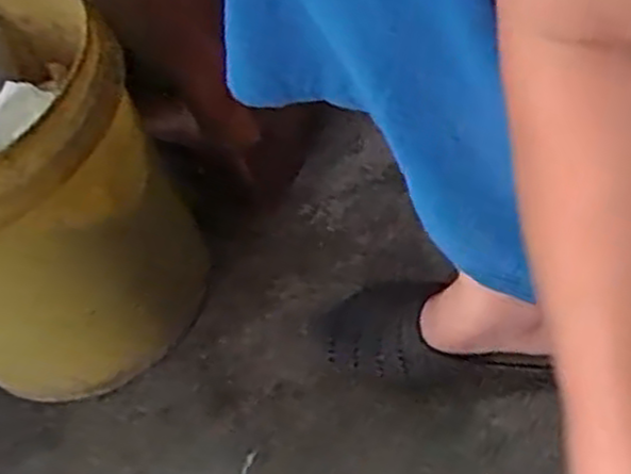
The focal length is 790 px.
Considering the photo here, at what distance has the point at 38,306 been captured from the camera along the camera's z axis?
65.1cm

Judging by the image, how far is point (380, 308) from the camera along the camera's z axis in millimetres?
727

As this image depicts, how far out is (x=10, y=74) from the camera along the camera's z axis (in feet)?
2.46

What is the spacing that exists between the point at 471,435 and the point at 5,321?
0.38 metres

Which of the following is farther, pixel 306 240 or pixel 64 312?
pixel 306 240

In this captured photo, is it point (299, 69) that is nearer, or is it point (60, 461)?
point (299, 69)

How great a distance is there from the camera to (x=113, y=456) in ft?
2.40

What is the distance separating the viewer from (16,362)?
2.300 feet

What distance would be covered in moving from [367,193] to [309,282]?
135 millimetres

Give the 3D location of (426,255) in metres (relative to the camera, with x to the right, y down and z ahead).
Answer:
(0.116, 0.019, 0.808)

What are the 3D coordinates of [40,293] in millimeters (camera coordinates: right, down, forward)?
(-201, 44, 640)

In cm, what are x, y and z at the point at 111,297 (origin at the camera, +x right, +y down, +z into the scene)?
(-16.5, 5.2, 69.9)

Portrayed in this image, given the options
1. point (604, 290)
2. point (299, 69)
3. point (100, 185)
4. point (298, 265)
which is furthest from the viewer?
point (298, 265)

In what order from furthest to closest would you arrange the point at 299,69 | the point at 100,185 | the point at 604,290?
the point at 100,185 → the point at 299,69 → the point at 604,290

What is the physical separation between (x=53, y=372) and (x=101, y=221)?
161mm

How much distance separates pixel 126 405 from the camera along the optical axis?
760 millimetres

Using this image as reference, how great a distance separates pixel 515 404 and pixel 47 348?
395 mm

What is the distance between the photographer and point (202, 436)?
71.0cm

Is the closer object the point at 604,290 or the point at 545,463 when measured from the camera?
the point at 604,290

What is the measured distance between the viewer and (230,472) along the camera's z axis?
68.8 cm

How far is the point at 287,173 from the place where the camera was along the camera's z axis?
0.86 metres

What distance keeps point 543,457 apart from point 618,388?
324 mm

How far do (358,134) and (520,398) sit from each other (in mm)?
384
